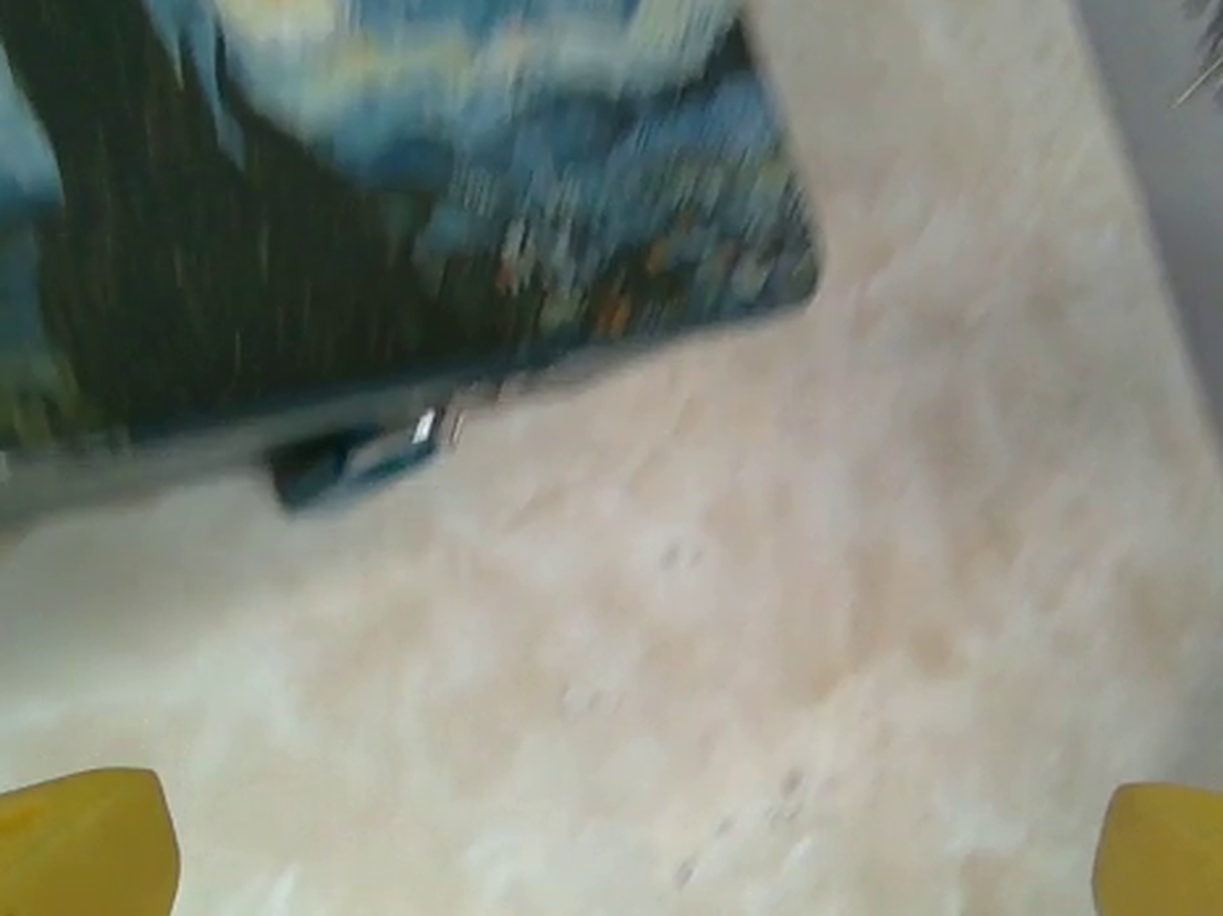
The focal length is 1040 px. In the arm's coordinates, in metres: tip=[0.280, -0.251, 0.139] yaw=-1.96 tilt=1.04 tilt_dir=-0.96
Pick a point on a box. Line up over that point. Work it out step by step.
Box: pixel (279, 129)
Where the gripper would land: (153, 827)
Error right in the picture: about -0.026 m, ignoring height (the point only appears right of the landing spot because of the viewpoint)
Error up in the picture: about 0.089 m
Picture right, in the arm's axes = (cos(yaw), sin(yaw)) = (cos(-1.96), sin(-1.96)) = (-0.379, -0.925)
Picture up, in the arm's axes = (-sin(yaw), cos(yaw)) = (0.925, -0.379)
Move = error right * picture right + error up * picture up = -0.026 * (-0.379, -0.925) + 0.089 * (0.925, -0.379) = (0.092, -0.010) m
Goal = tip + move = (0.280, -0.251) + (0.092, -0.010) = (0.372, -0.261) m
Distance to move = sqrt(0.092^2 + (-0.010)^2) = 0.093 m
Lined up to begin with (within 0.02 m)? 0.093 >= 0.02, so no
